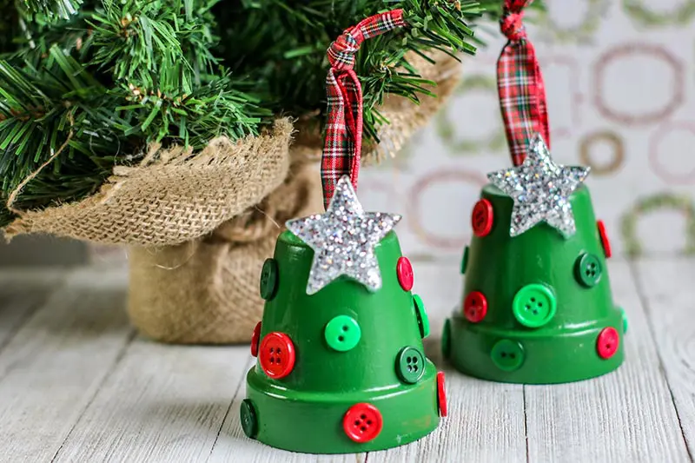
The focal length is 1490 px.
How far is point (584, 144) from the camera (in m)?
0.692
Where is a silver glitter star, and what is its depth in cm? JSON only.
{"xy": [344, 240], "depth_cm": 45.9}
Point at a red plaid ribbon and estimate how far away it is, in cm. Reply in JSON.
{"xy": [348, 102], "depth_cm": 47.8}
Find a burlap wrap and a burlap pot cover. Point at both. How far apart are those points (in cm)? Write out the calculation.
Burlap wrap: at (217, 216), depth ≈ 51.3 cm
Burlap pot cover: at (216, 272), depth ≈ 55.5 cm
Offset across the image ≈ 2.1 cm
Depth offset = 55.5 - 51.3 = 4.2 cm
Total distance = sqrt(offset across the image^2 + depth offset^2) = sqrt(2.1^2 + 4.2^2) = 4.7 cm
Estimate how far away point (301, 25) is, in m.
0.531
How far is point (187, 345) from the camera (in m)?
0.573
